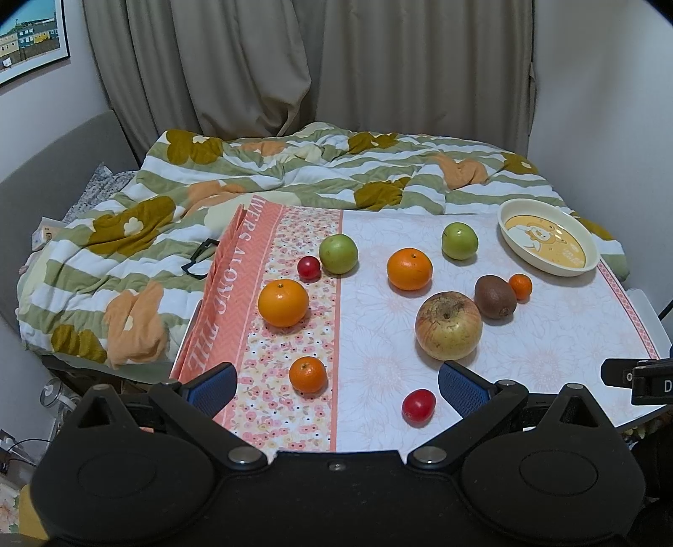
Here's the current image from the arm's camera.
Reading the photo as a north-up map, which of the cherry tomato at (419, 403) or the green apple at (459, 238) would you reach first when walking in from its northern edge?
the green apple
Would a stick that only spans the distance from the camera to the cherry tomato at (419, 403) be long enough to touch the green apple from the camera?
no
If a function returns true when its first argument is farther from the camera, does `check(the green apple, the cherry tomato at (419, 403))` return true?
yes
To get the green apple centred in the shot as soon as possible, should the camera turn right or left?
right
